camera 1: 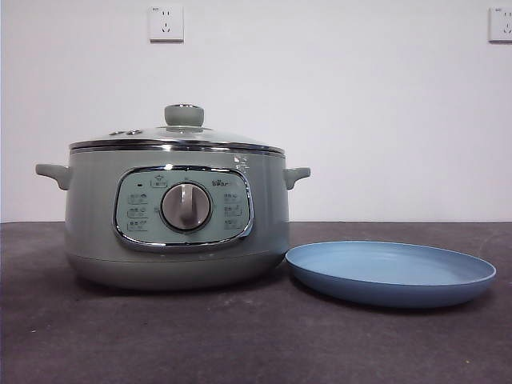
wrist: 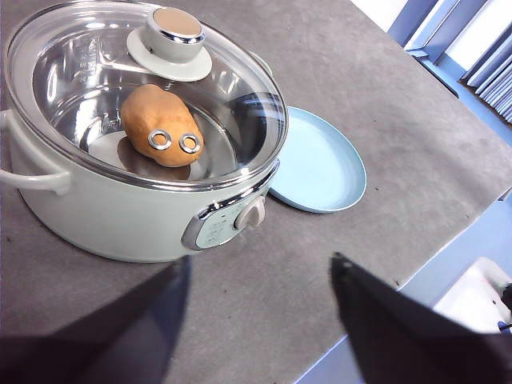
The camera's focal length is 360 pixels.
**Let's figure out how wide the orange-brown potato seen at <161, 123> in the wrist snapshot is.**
roughly 9.4 cm

